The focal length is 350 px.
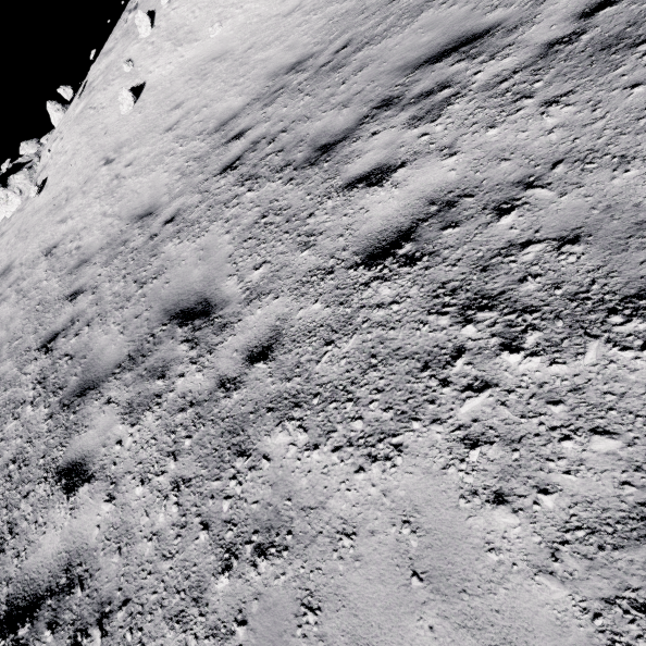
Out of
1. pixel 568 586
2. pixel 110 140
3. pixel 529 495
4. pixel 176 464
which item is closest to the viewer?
pixel 568 586

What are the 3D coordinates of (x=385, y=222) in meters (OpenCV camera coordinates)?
(0.54, -0.86, 3.00)

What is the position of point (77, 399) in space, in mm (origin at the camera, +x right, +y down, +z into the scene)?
(-2912, 917, 4180)

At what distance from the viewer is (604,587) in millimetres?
1199

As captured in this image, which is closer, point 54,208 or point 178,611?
point 178,611

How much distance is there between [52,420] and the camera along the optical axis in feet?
13.8

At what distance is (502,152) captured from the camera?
269 cm

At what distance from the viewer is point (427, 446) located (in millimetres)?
1802

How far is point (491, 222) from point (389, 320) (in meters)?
0.96

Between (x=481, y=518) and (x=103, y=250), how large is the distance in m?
7.76

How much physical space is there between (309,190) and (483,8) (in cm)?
294

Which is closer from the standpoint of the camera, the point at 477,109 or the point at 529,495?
the point at 529,495

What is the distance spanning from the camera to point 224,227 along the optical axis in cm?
465

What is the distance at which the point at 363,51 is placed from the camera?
537 cm

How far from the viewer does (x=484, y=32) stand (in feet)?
12.3

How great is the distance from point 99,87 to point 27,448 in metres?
14.7

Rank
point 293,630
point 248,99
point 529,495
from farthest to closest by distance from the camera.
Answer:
point 248,99, point 293,630, point 529,495

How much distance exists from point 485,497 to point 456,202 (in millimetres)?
2077

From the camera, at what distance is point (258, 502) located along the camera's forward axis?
2.20 metres

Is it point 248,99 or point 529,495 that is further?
point 248,99

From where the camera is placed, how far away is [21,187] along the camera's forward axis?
703 inches

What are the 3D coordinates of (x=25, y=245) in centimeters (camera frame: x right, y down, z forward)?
(-836, -218, 1003)

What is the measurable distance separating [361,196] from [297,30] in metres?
6.95
